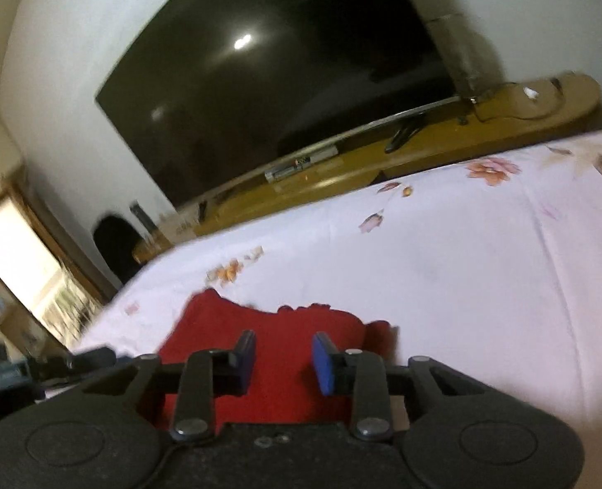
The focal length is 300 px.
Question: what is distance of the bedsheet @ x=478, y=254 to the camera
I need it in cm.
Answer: 24.6 centimeters from the camera.

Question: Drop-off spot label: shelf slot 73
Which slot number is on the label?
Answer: The label says slot 73.

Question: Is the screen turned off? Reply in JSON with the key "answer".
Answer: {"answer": "yes"}

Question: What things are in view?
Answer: TV, wooden shelf, floral sheet, red cloth, black gripper

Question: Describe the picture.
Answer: A black gripper faces a bunched red cloth on a pale floral sheet, with a large dark screen and a wooden shelf behind it.

